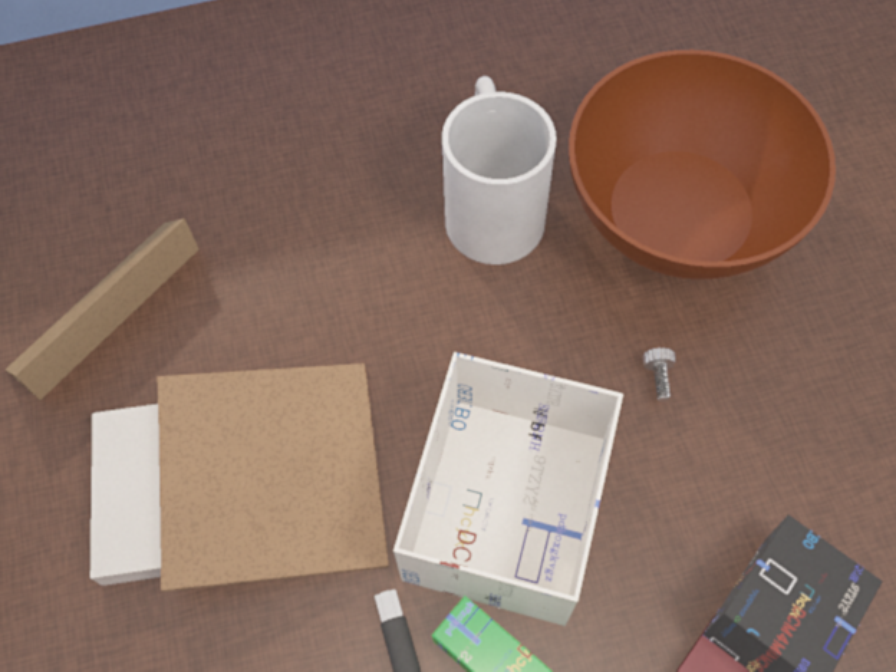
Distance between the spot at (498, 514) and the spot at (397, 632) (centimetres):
9.0
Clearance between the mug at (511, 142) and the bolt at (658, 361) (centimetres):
10.4
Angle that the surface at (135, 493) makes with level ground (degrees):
0
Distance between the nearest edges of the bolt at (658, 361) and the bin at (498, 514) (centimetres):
3.8
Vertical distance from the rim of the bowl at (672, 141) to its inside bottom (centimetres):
6.3
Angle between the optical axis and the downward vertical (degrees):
26
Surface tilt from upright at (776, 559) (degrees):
78
